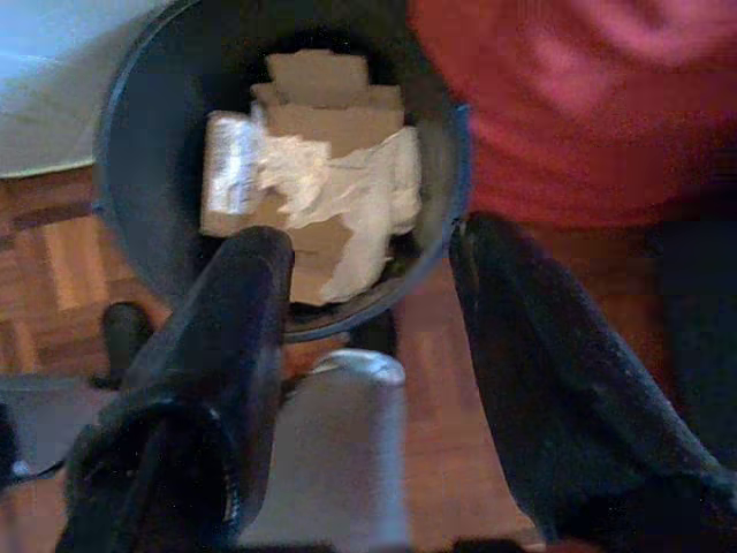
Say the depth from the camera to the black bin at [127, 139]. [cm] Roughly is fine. Approx. 39 centimeters.
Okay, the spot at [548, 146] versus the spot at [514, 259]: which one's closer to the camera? The spot at [514, 259].
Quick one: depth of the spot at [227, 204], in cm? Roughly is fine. Approx. 48 centimeters.
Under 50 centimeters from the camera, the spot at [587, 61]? Yes.
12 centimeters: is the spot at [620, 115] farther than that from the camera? Yes.
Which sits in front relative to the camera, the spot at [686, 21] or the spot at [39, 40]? The spot at [686, 21].
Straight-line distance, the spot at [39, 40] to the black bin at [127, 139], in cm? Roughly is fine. Approx. 9 centimeters.
